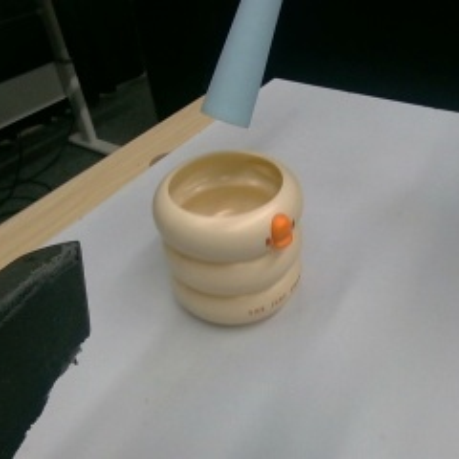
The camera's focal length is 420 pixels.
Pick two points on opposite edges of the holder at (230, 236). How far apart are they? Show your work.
Actual size ≈ 12.7 cm
Opposite edges: (227, 152), (227, 324)
Apparent size = 324 - 152 = 172 px
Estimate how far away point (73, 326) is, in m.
0.08
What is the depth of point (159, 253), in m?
0.38
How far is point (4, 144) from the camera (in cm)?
194.2
